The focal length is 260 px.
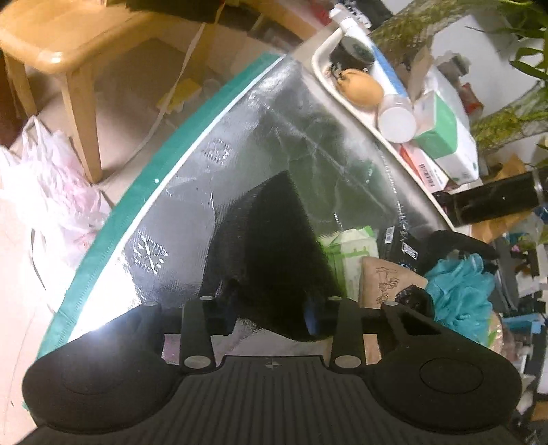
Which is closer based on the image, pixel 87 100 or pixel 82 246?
pixel 87 100

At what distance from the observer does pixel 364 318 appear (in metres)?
0.089

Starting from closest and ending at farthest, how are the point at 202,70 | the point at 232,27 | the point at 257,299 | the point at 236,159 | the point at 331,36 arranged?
the point at 257,299 < the point at 236,159 < the point at 331,36 < the point at 232,27 < the point at 202,70

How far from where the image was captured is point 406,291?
216mm

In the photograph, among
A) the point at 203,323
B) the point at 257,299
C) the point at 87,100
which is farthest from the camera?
the point at 87,100

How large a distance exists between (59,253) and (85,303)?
42.8 centimetres

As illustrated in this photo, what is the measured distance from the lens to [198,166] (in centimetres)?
19.6

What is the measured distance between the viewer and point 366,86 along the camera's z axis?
0.270m

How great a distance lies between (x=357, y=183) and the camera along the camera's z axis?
278 millimetres

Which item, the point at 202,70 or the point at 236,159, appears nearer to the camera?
the point at 236,159

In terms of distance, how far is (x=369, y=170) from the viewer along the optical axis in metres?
0.294

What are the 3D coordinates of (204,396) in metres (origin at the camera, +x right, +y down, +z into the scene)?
(-0.015, 0.038, 0.047)

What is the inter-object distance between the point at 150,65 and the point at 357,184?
0.793 meters

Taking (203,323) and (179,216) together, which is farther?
(179,216)

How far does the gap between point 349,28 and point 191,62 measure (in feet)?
1.297

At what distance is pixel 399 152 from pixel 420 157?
35 mm

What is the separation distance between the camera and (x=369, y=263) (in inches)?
8.38

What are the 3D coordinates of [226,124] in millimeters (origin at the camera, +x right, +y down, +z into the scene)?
(-41, -93, 216)

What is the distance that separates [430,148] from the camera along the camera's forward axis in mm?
301

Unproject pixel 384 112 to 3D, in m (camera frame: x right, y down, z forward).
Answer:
(0.140, -0.143, 0.271)

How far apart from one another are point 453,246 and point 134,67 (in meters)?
0.962

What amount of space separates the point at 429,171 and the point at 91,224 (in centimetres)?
65.3

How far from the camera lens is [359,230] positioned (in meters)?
0.252
